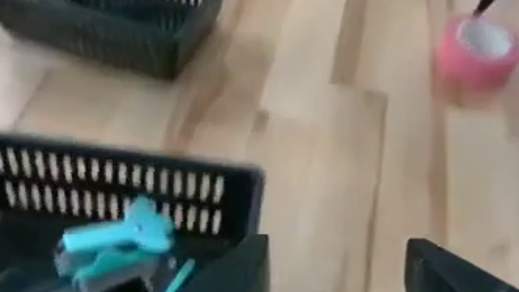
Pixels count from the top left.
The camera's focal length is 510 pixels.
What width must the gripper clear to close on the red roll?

5.7 centimetres

